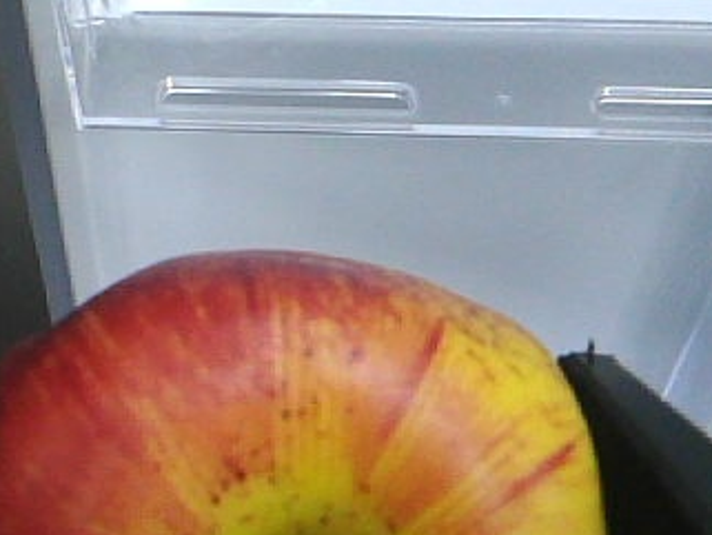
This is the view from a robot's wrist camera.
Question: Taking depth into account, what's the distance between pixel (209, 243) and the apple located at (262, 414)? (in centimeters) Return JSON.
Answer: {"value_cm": 42.6}

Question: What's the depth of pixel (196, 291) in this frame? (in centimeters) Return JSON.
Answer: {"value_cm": 10.1}

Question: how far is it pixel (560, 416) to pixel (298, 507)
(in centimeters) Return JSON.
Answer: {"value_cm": 2.6}

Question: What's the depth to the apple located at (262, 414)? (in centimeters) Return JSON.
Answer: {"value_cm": 9.4}

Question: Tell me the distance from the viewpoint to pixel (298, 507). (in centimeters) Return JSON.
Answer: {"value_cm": 9.6}

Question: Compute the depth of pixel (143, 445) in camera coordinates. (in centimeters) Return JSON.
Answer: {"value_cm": 9.2}

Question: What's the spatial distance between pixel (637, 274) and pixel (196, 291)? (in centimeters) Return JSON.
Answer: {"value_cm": 49.8}

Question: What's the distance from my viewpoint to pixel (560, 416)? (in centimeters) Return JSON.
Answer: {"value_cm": 10.4}

